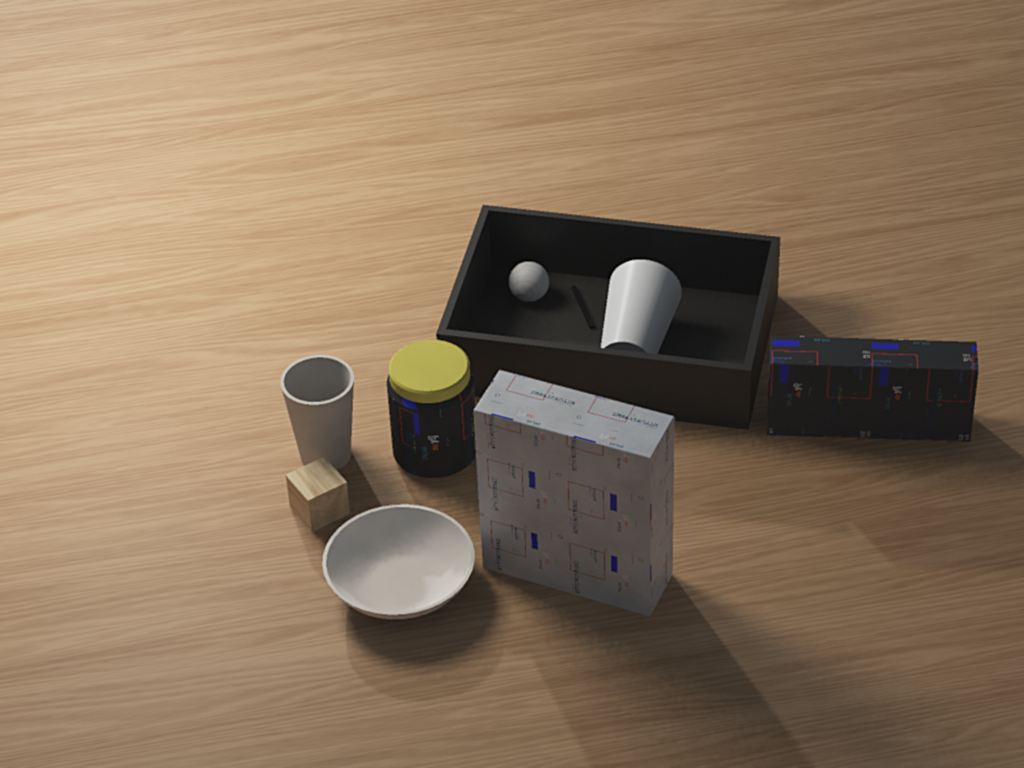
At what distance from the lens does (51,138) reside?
2809mm

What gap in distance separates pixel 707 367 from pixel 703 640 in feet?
0.931

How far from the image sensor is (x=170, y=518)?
236.6cm

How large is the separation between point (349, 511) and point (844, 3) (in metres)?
0.968

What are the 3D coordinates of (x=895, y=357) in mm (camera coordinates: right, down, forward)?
(352, -24, 2361)

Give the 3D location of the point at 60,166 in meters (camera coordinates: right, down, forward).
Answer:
(-0.487, -0.235, 2.771)

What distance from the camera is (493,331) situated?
2.541 meters

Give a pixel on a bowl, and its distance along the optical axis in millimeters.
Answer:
(398, 561), 2310 millimeters

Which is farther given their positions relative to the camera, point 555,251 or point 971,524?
point 555,251

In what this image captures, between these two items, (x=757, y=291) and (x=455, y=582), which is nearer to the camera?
(x=455, y=582)

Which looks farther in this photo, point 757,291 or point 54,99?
point 54,99

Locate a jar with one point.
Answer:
(431, 409)

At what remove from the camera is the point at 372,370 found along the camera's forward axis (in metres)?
2.508

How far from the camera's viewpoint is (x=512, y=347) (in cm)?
242.2

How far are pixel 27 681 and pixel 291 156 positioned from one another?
76.4cm

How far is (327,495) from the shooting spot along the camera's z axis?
233.1 cm

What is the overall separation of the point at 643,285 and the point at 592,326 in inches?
3.26

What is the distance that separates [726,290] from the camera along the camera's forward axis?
257.2 centimetres

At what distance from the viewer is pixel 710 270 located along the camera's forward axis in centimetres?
255.9
